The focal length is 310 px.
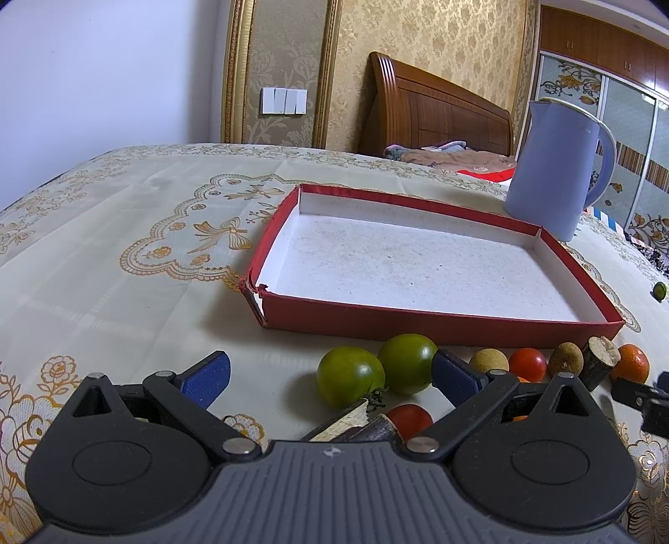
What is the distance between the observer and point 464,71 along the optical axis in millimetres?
1528

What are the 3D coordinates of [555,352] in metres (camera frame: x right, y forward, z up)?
(0.163, 0.180, -0.053)

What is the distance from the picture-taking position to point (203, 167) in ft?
1.579

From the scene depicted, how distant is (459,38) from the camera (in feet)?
4.426

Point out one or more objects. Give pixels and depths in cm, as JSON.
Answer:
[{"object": "empty red box", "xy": [417, 323], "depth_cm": 18.2}, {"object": "red cherry tomato", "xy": [412, 419], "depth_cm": 13.0}]

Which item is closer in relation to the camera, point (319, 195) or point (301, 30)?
point (319, 195)

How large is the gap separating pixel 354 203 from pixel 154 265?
21.8 centimetres

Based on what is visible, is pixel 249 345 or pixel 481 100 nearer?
pixel 249 345

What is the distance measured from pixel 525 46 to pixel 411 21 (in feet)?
5.962

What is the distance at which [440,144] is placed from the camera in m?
1.479

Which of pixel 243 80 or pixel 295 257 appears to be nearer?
pixel 295 257

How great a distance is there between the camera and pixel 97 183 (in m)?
0.397

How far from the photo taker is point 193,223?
307 millimetres

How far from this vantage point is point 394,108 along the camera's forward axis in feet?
3.824

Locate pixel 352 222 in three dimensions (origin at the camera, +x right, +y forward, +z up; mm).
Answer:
(24, 345, 63)

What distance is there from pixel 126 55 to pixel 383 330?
3.195ft

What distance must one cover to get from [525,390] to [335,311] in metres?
0.114

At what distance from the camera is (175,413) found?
0.229 feet
